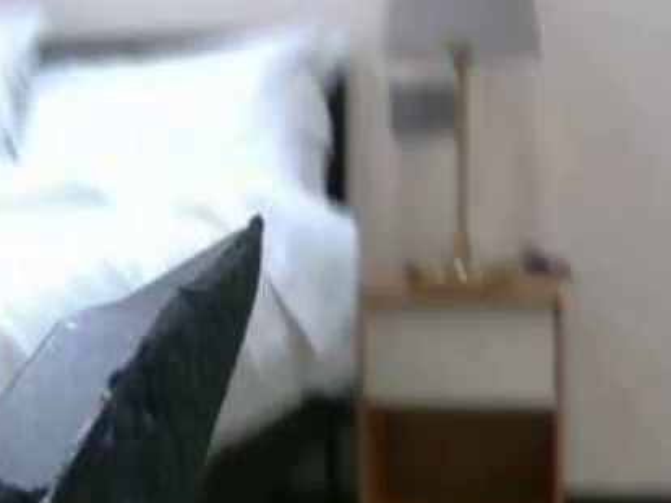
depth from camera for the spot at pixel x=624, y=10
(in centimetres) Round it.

approximately 170 centimetres

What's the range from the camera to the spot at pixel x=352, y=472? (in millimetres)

approximately 1915 millimetres

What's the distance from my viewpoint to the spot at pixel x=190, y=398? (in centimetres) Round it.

approximately 13 centimetres

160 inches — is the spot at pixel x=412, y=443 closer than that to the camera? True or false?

true

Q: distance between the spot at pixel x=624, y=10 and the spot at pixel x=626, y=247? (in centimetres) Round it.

approximately 40 centimetres

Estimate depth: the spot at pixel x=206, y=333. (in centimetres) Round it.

approximately 13 centimetres

